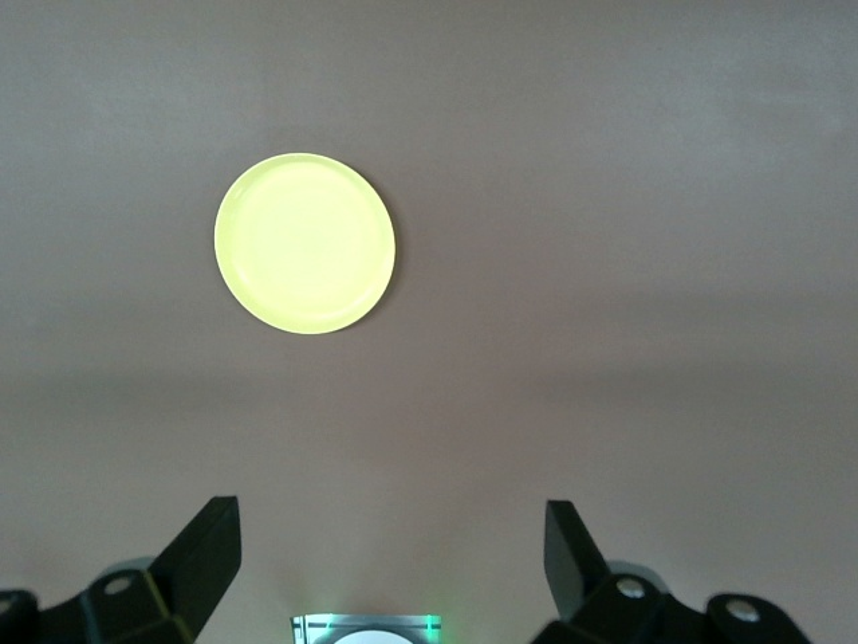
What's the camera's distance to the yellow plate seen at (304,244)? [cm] 54.7 cm
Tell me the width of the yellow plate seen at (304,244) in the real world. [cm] 18.6 cm
